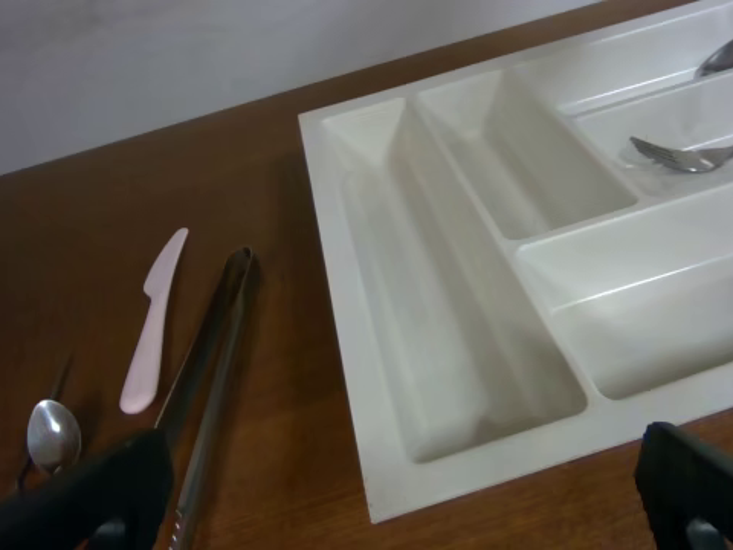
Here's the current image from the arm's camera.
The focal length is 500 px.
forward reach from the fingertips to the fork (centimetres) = 27.4
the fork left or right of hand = right
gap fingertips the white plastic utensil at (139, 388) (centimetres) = 25.9
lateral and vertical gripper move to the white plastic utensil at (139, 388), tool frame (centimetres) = left 16.1, down 11.9
